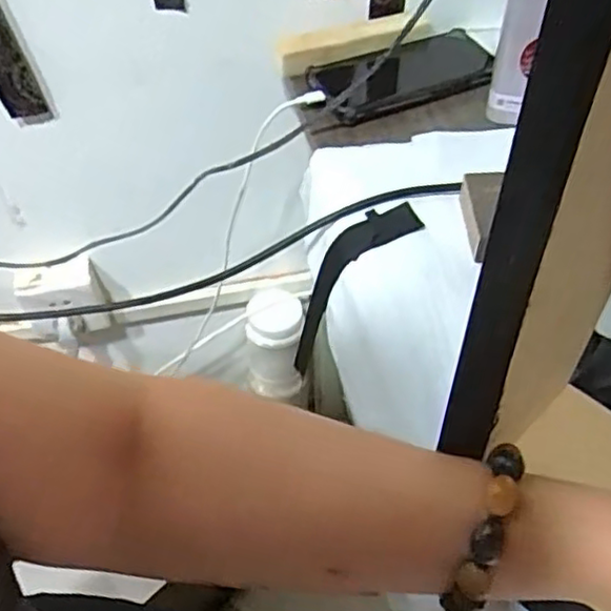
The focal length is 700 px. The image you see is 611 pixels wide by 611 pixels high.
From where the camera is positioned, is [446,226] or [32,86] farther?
[32,86]

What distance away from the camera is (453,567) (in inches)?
10.80

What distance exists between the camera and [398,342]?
0.472 m

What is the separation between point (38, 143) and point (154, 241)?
0.571 feet

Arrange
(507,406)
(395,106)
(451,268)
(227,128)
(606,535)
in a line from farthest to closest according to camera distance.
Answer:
1. (227,128)
2. (395,106)
3. (451,268)
4. (507,406)
5. (606,535)

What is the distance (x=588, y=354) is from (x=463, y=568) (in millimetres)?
226

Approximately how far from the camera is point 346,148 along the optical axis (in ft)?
1.932

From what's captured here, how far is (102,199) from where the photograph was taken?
0.761 meters

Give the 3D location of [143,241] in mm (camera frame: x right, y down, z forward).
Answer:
(-193, -76, 838)

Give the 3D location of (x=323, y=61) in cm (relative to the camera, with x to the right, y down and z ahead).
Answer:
(1.6, -22.4, 65.3)

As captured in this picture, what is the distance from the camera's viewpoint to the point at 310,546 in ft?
0.923

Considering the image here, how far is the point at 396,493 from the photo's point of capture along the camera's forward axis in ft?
0.922

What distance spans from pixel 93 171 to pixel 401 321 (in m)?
0.409

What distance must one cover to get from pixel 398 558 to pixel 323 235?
12.02 inches

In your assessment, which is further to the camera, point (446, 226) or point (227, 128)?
point (227, 128)

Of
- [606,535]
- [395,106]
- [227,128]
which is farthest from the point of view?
[227,128]

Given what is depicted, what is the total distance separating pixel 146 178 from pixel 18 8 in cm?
19.3

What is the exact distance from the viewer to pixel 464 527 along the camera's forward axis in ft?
0.889

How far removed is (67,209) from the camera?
77.4 centimetres

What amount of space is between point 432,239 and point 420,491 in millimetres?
269

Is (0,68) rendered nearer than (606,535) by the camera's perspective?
No

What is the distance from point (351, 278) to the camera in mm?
508

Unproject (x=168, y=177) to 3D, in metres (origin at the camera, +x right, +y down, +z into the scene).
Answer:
(-0.141, -0.131, 0.726)
